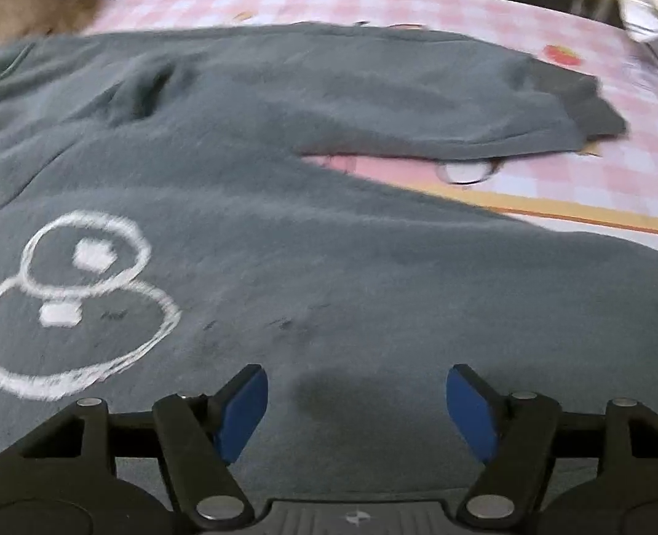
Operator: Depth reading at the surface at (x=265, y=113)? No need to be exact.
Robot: ~277 mm
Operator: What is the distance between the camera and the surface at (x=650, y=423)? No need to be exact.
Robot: ~68 mm
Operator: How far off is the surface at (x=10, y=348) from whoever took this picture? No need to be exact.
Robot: ~187 mm
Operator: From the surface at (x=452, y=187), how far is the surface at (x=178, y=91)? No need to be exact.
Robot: ~202 mm
